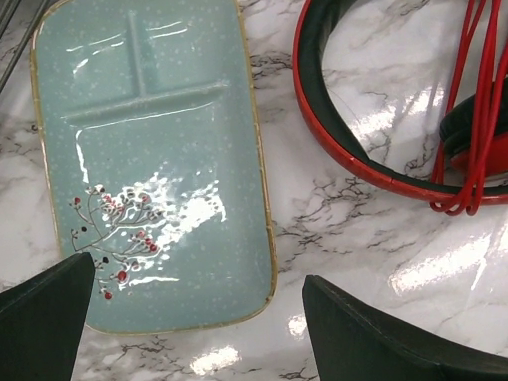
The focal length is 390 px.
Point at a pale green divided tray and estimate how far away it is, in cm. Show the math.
Pixel: (156, 140)
Endpoints: (46, 172), (260, 142)
Span in the image = √((260 − 46)² + (172 − 142)²) = 216 px
Actual span ≈ 13.6 cm
Depth = focal length × actual span / span in the image = 390 × 13.6 / 216 = 24.6 cm
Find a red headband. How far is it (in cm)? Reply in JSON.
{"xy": [325, 121], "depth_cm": 21.6}
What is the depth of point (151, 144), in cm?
25.7
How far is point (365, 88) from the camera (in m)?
0.25
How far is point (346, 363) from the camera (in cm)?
10.1
